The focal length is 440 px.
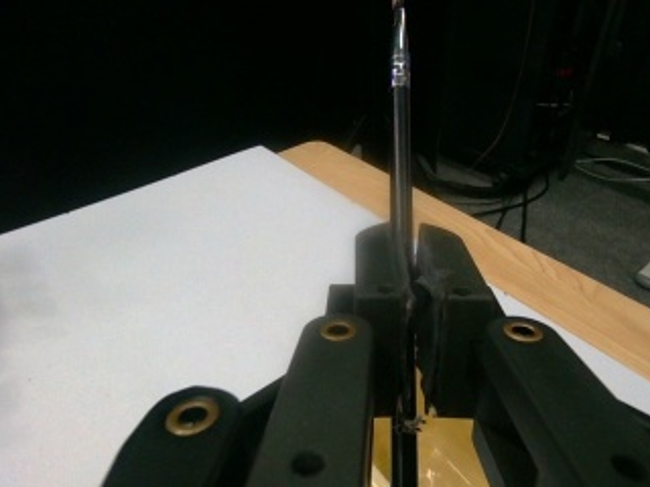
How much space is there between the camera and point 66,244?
46.5cm

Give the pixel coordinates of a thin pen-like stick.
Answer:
(399, 130)

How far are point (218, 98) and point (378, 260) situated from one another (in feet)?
3.475

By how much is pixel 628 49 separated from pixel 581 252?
3.235 feet

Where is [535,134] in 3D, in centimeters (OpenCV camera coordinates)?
(77.1, -39.8, 155.5)

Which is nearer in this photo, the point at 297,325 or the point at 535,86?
the point at 297,325

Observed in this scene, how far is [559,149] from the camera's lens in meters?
1.656

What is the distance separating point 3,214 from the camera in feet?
2.653

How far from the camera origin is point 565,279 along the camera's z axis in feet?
1.317

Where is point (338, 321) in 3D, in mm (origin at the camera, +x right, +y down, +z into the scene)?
(2, 13, 76)

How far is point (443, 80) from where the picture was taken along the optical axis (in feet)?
5.127

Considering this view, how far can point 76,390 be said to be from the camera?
32.1cm

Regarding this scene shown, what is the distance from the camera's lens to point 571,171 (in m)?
1.754

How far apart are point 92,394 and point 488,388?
31.9 centimetres

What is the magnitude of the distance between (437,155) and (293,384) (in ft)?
6.021

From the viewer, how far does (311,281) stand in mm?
395

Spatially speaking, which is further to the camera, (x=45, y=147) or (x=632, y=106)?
(x=632, y=106)

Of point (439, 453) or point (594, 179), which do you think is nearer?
point (439, 453)
